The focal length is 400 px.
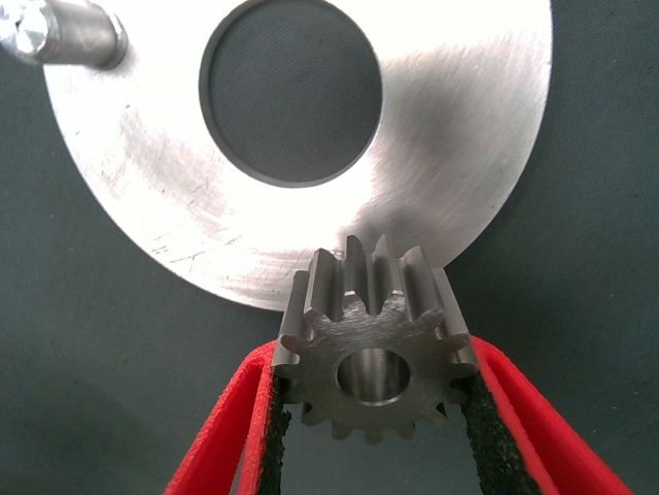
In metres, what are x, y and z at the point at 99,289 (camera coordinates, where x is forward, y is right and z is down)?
(0.141, -0.083, 0.012)

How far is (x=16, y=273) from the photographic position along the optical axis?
0.459 feet

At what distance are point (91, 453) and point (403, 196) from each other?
0.578 feet

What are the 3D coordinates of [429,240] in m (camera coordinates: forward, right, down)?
(0.121, 0.030, -0.004)

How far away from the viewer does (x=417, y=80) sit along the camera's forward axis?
0.104 meters

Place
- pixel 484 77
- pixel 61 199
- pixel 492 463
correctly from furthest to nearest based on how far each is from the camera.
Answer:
1. pixel 61 199
2. pixel 484 77
3. pixel 492 463

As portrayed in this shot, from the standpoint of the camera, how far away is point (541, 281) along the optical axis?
132mm

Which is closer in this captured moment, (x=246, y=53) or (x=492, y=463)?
(x=492, y=463)

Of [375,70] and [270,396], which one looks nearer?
[270,396]

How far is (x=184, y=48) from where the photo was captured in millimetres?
103

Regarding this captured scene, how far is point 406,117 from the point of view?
108 mm

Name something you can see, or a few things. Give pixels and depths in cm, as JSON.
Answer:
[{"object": "planetary gear", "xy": [373, 356], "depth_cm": 8.9}]

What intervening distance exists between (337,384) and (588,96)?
10.3 cm

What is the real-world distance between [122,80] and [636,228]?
0.159 metres

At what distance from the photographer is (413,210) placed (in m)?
0.118

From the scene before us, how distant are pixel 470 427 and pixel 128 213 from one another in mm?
112

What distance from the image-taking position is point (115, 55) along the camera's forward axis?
0.102 meters

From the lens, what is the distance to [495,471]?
7.1 cm
